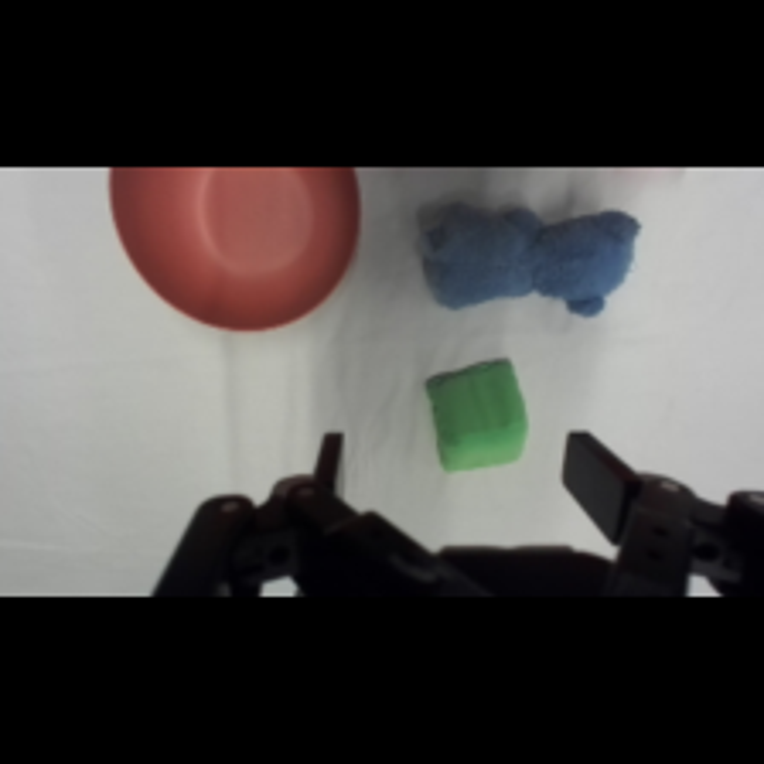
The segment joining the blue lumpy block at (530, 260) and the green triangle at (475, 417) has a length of 14 centimetres.
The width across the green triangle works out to 8 centimetres.
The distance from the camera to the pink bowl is 36 centimetres.
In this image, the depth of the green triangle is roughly 37 centimetres.
